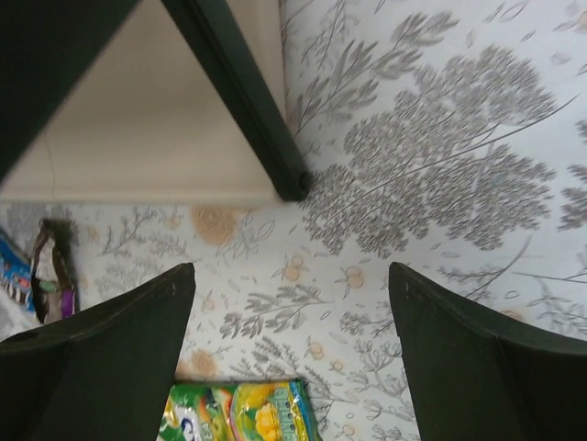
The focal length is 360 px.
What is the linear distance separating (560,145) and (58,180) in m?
0.370

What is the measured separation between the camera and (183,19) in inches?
5.20

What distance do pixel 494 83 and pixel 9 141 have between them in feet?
0.668

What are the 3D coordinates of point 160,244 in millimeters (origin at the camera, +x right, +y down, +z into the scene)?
(-118, 18, 317)

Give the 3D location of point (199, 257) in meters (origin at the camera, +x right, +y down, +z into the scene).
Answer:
(-0.078, 0.027, 0.299)

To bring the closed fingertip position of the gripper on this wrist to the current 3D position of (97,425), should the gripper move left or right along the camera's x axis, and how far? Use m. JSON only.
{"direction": "left", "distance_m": 0.041}

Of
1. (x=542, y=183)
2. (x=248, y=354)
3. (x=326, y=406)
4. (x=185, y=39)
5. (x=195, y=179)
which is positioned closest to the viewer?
(x=185, y=39)

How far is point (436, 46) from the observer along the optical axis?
0.628 feet

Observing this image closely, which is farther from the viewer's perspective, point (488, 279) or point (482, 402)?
point (488, 279)

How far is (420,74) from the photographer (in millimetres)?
198

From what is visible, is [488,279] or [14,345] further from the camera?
[488,279]

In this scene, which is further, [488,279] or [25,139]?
[488,279]

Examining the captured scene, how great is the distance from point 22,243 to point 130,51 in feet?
0.974

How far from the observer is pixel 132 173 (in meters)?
0.274

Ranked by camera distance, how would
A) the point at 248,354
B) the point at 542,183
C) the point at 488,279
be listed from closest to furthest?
1. the point at 542,183
2. the point at 488,279
3. the point at 248,354

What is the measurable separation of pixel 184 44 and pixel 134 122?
0.071 metres

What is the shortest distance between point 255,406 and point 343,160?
202 mm

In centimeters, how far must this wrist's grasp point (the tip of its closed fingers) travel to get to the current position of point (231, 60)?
9.3

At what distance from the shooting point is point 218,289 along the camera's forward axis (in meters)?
0.298

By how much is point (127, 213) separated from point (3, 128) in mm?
273

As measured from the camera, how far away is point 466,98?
0.191m

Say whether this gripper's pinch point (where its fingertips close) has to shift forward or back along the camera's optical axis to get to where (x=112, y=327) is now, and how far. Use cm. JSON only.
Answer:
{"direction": "back", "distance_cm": 6.6}

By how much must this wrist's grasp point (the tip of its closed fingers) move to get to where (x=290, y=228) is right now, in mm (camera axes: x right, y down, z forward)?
(-1, -16, 106)

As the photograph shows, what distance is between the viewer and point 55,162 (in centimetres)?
31.4

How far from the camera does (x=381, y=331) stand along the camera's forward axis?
243 mm

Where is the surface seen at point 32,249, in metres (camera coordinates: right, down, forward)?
(-0.301, 0.029, 0.410)

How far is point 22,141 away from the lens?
0.072m
